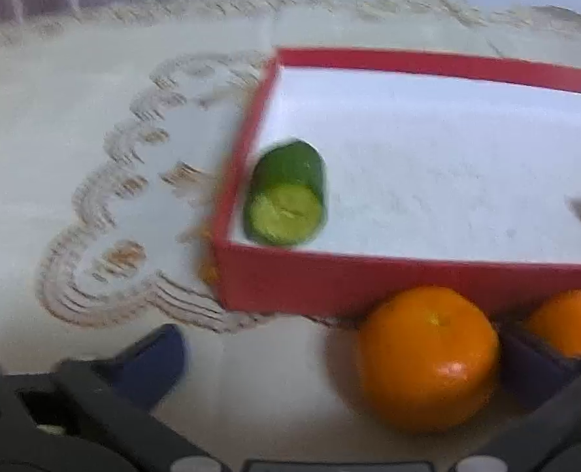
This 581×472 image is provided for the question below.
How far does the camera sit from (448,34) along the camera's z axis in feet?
1.416

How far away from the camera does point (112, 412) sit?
7.8 cm

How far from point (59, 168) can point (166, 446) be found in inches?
9.20

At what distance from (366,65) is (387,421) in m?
0.229

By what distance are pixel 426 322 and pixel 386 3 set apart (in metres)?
0.488

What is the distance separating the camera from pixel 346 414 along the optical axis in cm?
14.6

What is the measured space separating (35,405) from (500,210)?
20.8 centimetres

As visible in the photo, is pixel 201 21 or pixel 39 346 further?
pixel 201 21

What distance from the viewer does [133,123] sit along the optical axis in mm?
297

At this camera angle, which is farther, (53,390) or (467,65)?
(467,65)

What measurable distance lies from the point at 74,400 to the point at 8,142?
27.3 centimetres

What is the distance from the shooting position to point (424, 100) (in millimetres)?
300

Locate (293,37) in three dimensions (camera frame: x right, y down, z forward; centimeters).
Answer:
(0.0, -17.9, 41.6)

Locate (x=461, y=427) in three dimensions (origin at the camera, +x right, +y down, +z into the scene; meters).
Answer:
(0.053, 0.061, 0.139)

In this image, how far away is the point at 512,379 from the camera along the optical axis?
0.122m

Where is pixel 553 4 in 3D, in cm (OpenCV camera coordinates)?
(60.3, -53.8, 92.3)

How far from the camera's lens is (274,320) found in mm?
178

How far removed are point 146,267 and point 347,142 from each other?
0.130 m

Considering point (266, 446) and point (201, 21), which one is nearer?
point (266, 446)

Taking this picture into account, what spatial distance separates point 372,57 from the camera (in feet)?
0.961

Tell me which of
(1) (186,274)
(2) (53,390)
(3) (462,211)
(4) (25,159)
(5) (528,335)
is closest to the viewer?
(2) (53,390)

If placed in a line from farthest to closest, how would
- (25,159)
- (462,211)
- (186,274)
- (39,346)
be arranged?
1. (25,159)
2. (462,211)
3. (186,274)
4. (39,346)

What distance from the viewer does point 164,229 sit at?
0.217 metres
